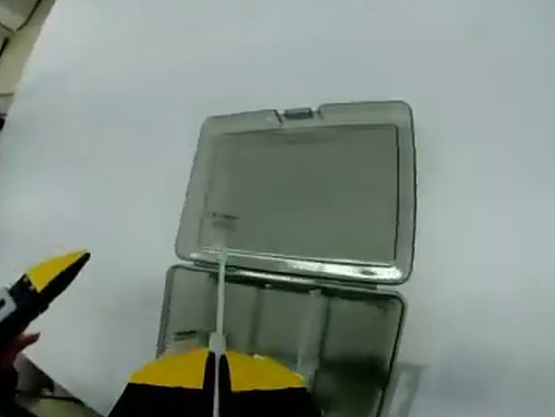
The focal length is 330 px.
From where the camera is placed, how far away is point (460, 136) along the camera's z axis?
8.27 inches

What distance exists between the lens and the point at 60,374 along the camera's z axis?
1.029 ft

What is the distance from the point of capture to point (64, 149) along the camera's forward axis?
395 millimetres

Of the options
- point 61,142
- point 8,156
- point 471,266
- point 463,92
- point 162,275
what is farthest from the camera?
point 8,156

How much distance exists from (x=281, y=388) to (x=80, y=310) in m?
0.328

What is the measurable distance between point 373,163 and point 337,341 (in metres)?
0.121

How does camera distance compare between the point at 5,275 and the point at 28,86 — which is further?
the point at 28,86

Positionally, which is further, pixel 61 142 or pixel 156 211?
pixel 61 142

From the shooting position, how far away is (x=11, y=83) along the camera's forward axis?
2479mm

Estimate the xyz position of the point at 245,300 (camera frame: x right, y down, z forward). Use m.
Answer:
(-0.023, 0.070, 0.246)

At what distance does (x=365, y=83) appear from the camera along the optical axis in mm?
246

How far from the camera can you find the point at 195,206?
244mm

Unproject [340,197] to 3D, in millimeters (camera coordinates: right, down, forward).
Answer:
(41, -7, 211)

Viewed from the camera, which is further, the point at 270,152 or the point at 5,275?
the point at 5,275

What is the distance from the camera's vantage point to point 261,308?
24.0 cm

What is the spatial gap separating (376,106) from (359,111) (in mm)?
13

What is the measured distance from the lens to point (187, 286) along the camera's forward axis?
24.0 centimetres

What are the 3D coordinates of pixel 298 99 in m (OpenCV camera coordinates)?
(0.020, -0.091, 0.267)

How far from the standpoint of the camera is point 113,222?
0.321m

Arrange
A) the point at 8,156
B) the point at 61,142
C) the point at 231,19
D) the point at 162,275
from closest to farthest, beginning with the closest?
1. the point at 162,275
2. the point at 231,19
3. the point at 61,142
4. the point at 8,156

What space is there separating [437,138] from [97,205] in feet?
1.139

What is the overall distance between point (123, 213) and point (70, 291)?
12.8 centimetres

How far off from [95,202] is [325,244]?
27.5cm
